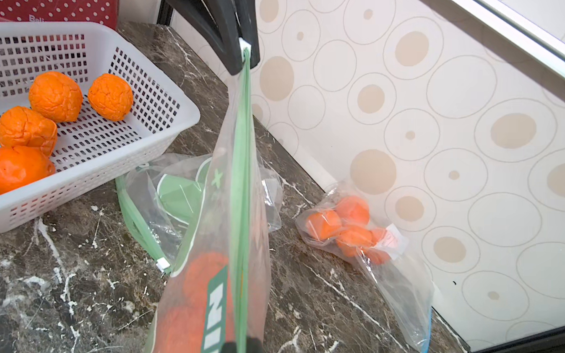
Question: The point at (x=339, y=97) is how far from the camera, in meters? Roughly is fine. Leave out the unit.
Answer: 0.71

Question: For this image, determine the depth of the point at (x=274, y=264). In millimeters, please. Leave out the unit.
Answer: 492

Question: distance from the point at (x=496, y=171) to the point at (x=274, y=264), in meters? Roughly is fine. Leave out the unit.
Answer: 0.44

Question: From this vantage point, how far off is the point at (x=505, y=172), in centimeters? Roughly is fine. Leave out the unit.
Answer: 58

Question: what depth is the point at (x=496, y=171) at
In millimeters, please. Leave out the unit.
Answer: 590

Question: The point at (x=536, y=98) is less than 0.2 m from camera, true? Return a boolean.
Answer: False

